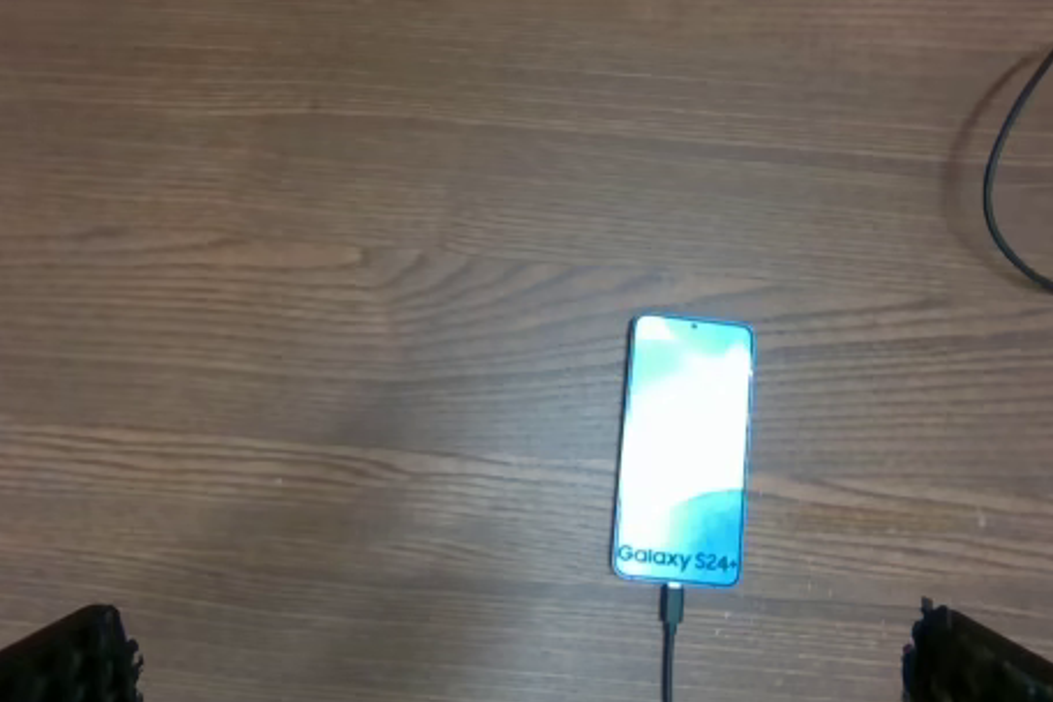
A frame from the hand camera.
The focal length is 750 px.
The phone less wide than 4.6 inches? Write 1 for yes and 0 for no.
1
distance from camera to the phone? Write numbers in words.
eighteen inches
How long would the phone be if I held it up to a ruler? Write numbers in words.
six inches
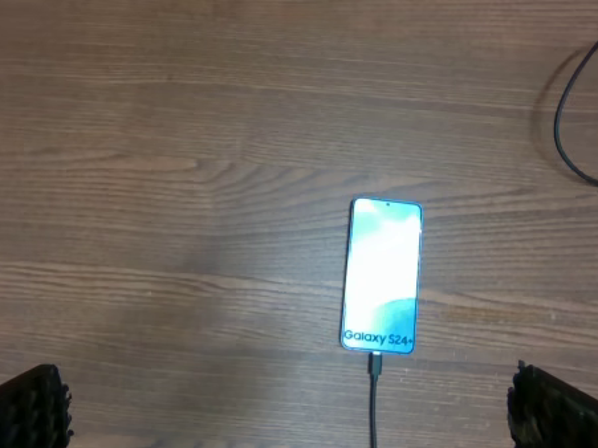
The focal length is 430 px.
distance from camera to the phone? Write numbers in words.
eighteen inches
